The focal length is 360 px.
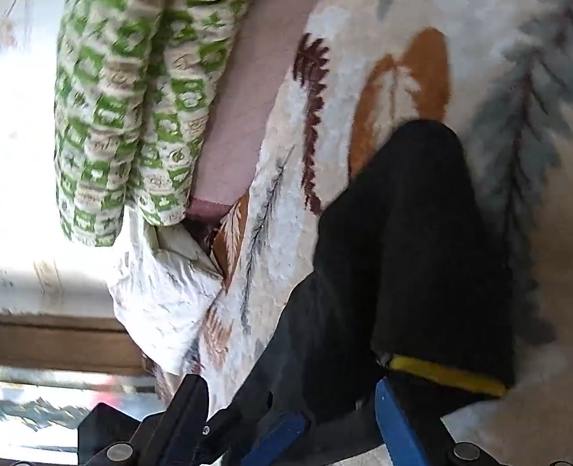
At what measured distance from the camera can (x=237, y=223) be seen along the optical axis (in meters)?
0.58

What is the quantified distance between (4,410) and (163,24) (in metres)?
1.45

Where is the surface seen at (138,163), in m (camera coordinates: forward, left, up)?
(0.473, 0.207, 0.103)

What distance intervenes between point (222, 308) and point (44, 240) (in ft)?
2.85

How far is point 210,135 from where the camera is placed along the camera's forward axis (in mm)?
505

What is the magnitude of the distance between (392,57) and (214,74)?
220mm

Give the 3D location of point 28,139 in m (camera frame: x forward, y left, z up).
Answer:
(0.756, 0.678, 0.278)

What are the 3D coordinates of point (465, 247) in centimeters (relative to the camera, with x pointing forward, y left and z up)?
(13.5, -7.3, -0.4)

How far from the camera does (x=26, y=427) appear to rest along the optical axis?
3.133 ft

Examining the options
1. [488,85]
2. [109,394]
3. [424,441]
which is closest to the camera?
[424,441]

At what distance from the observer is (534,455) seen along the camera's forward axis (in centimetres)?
10.4

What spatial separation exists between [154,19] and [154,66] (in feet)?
0.27

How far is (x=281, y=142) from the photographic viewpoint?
457 mm

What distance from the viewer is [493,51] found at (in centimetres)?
15.6

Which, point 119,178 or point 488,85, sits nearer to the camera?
point 488,85

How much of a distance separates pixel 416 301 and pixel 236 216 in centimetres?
48.1

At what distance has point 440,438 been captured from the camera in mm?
70

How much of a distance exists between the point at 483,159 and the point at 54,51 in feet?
2.75

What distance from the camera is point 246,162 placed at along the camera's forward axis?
550 millimetres

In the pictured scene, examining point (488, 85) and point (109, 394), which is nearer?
point (488, 85)

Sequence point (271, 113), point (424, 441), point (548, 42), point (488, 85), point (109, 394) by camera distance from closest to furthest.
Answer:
point (424, 441) → point (548, 42) → point (488, 85) → point (271, 113) → point (109, 394)

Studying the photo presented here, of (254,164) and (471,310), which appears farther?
(254,164)

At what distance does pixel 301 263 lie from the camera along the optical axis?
349mm
